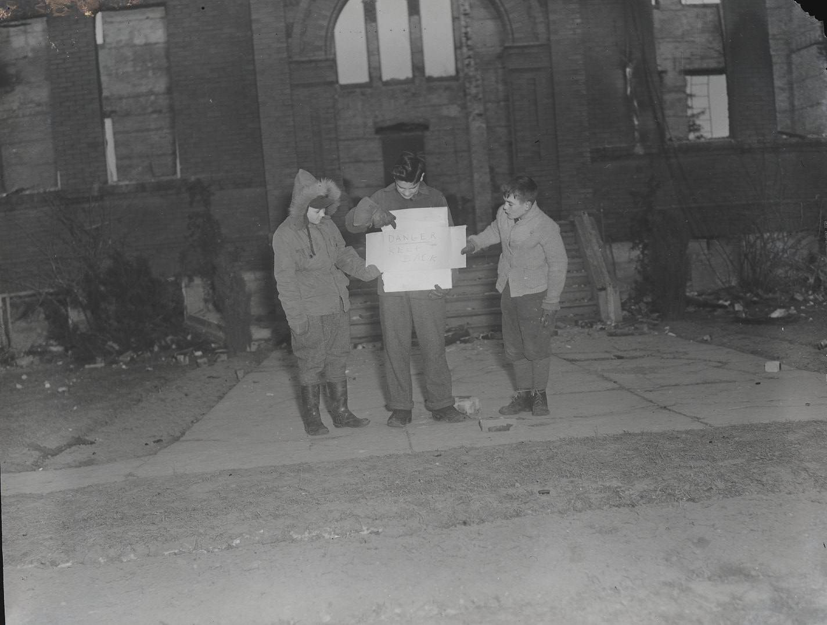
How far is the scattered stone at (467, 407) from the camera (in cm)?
569.1
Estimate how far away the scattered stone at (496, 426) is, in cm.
517.0
